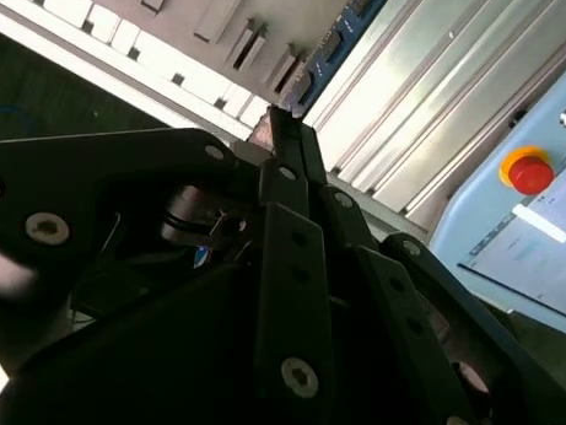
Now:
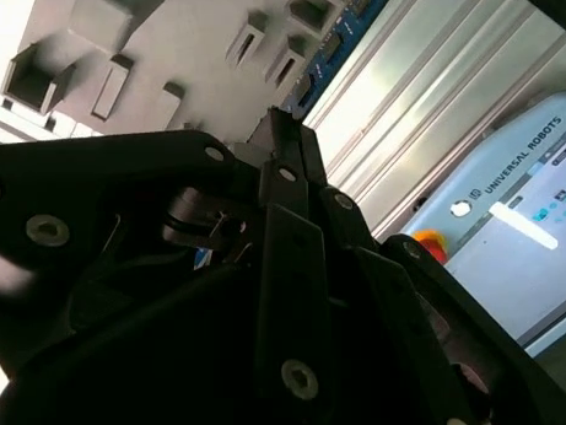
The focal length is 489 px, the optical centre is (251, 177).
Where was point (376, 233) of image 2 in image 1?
[459, 160]
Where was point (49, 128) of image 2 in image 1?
[87, 30]
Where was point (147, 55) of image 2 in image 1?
out of view
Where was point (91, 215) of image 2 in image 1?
on the gripper
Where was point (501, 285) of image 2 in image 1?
out of view
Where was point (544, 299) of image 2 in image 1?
out of view
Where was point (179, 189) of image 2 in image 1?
on the gripper
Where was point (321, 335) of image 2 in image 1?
on the gripper
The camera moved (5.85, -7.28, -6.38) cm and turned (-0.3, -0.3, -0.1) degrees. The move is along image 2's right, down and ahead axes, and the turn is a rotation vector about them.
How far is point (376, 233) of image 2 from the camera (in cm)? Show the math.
Same point in image 1: (459, 160)
Lens distortion: small
Corrected for the turn = (459, 160) rotated by (0.3, 0.3, 0.1) degrees = (462, 158)
Parallax in x = 462 - 376 = 86 px
Pixels from centre = 462 - 251 = 211 px
Depth = (focal length * move right - pixels from centre * move ahead) / parallax = (489 * 5.85 - 211 * (-6.38)) / 86 = (2860.65 - (-1346.18)) / 86 = 4206.83 / 86 = 48.9 cm
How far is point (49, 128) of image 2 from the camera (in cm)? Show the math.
Same point in image 1: (87, 30)
Lens distortion: small
Corrected for the turn = (87, 30) rotated by (0.3, 0.3, 0.1) degrees = (90, 27)
Parallax in y = 27 - 128 = -101 px
Pixels from centre = 27 - 177 = -150 px
Depth = (focal length * move down - pixels from centre * move ahead) / parallax = (489 * (-7.28) - (-150) * (-6.38)) / (-101) = (-3559.92 - 957) / (-101) = -4516.92 / (-101) = 44.7 cm
